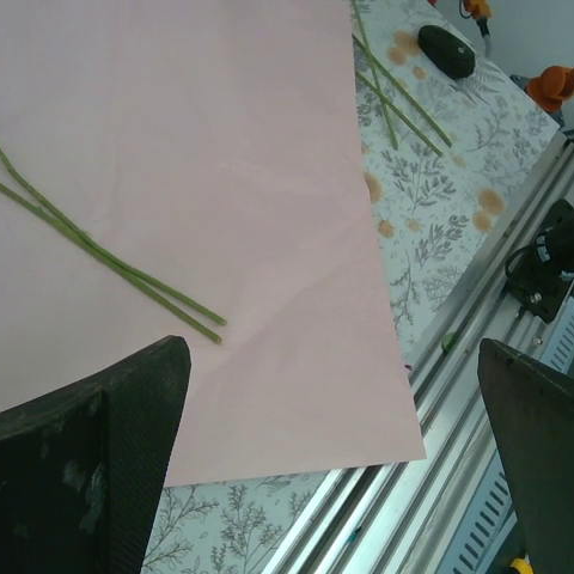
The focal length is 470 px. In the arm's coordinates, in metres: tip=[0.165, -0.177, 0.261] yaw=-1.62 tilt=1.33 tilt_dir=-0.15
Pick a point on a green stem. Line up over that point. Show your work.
Green stem: pixel (23, 182)
Spot straight below the gripper: (218, 442)
Offset right in the picture: about -0.182 m
Offset up in the picture: about 0.193 m
Picture right, in the arm's axes = (cos(yaw), sin(yaw)) = (cos(-1.62), sin(-1.62)) = (-0.049, -0.999)
Picture up, in the arm's axes = (-sin(yaw), cos(yaw)) = (0.999, -0.049)
Move = offset right * picture right + offset up * picture up = -0.182 * (-0.049, -0.999) + 0.193 * (0.999, -0.049) = (0.202, 0.172) m
New position = tip + move = (0.165, -0.177) + (0.202, 0.172) = (0.367, -0.005) m
Distance to move = sqrt(0.202^2 + 0.172^2) = 0.265 m
Already lined up (within 0.02 m)? 0.265 >= 0.02, so no
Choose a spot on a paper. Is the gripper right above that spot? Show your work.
Paper: pixel (187, 126)
Spot straight below the gripper: (218, 442)
Offset right in the picture: about -0.064 m
Offset up in the picture: about 0.298 m
Picture right, in the arm's axes = (cos(yaw), sin(yaw)) = (cos(-1.62), sin(-1.62)) = (-0.049, -0.999)
Picture up, in the arm's axes = (-sin(yaw), cos(yaw)) = (0.999, -0.049)
Move = offset right * picture right + offset up * picture up = -0.064 * (-0.049, -0.999) + 0.298 * (0.999, -0.049) = (0.301, 0.049) m
New position = tip + move = (0.165, -0.177) + (0.301, 0.049) = (0.466, -0.128) m
Distance to move = sqrt(0.301^2 + 0.049^2) = 0.305 m
Lined up (within 0.02 m)? 0.305 >= 0.02, so no
